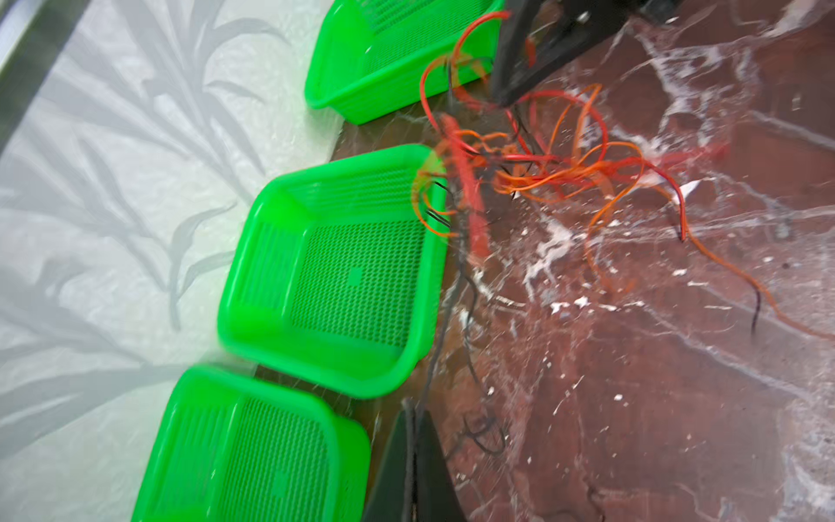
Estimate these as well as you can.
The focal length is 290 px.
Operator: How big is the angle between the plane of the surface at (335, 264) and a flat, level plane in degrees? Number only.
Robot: 1
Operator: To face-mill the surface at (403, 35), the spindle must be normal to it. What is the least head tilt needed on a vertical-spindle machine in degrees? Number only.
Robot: 4
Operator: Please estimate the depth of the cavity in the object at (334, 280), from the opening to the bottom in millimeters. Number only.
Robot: 93
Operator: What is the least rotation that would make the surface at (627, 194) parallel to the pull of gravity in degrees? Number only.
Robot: 90
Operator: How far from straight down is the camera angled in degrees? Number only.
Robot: 36
